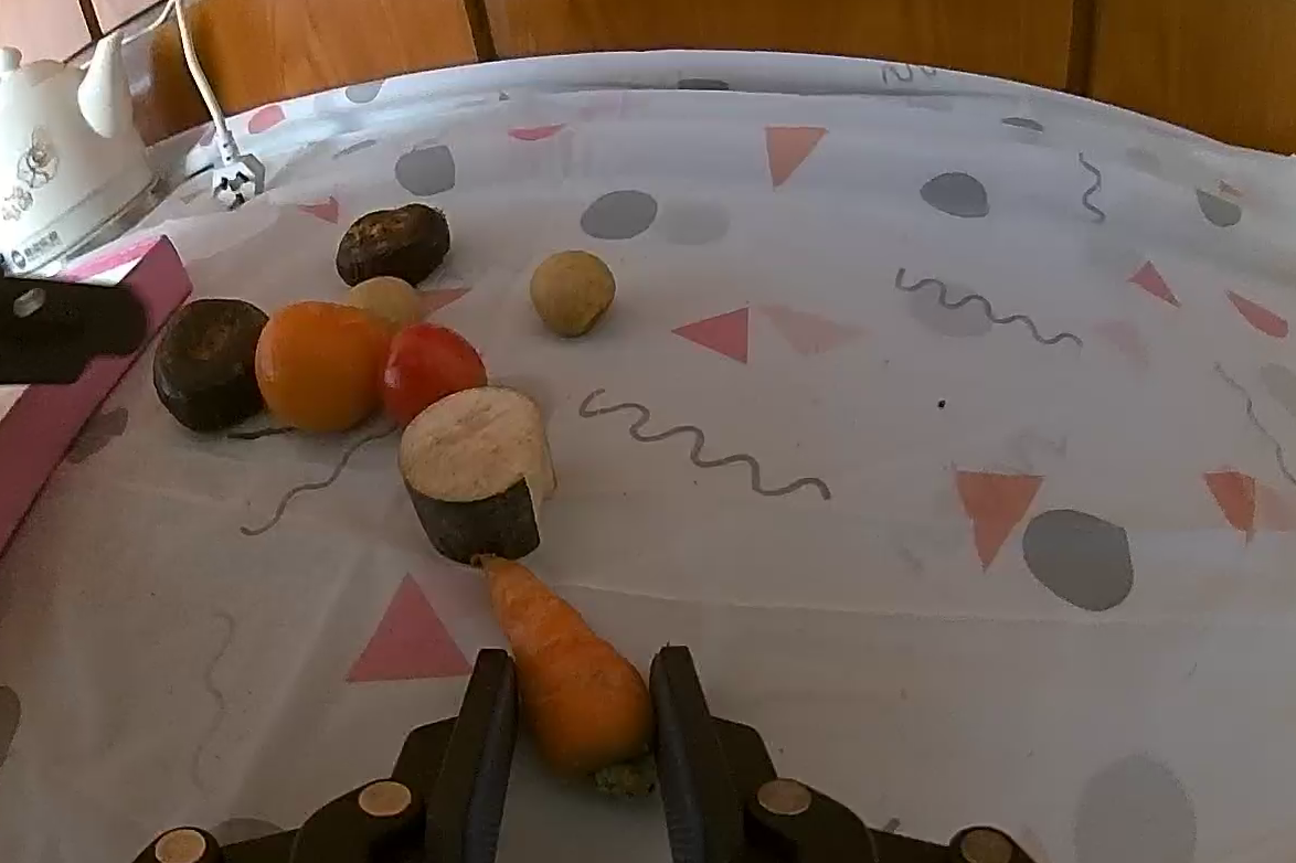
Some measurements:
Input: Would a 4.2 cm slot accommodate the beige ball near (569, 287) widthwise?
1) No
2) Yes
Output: 2)
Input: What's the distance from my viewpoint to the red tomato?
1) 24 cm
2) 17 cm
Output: 2)
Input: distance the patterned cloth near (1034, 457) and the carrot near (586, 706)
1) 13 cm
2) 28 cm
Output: 1)
